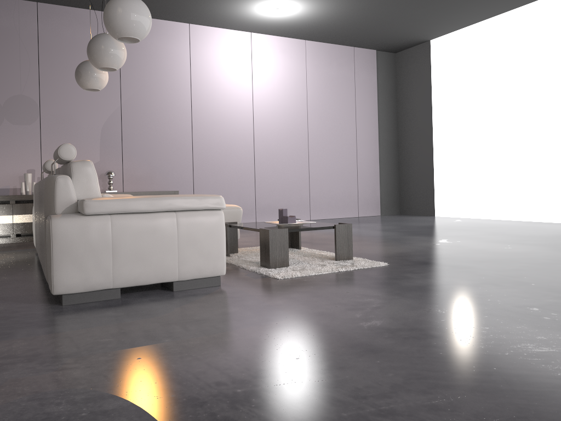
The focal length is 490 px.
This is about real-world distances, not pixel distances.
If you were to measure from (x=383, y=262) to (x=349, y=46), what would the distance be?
19.3ft

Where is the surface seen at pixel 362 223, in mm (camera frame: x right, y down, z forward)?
(1211, 545, 7175)

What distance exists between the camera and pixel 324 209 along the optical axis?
8.21 m

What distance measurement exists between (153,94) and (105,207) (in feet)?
15.3

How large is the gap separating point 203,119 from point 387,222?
3.13 m

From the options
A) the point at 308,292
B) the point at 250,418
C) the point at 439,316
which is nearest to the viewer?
the point at 250,418

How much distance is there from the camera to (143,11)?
3.11m

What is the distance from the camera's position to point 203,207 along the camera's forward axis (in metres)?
2.76

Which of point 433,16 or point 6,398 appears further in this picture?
point 433,16

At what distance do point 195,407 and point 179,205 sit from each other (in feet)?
5.06

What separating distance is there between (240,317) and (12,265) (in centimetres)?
262

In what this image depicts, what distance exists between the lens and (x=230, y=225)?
3.95 m

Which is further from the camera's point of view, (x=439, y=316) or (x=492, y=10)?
(x=492, y=10)

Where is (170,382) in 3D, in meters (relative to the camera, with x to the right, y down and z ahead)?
(-0.33, 0.58, 1.44)

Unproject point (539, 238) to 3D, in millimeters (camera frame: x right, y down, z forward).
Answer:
(2543, 507, 4766)

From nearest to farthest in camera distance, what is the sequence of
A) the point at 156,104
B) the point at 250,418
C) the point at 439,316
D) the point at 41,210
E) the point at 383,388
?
the point at 250,418 → the point at 383,388 → the point at 439,316 → the point at 41,210 → the point at 156,104

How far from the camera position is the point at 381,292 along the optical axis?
256 cm

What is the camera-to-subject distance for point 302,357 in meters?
1.62

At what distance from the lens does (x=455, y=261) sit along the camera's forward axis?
3510 millimetres

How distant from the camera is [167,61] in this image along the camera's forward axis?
22.8 feet

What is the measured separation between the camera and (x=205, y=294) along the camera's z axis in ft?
8.64

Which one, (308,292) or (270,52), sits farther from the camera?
(270,52)

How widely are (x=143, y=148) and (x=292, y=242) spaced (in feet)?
10.8
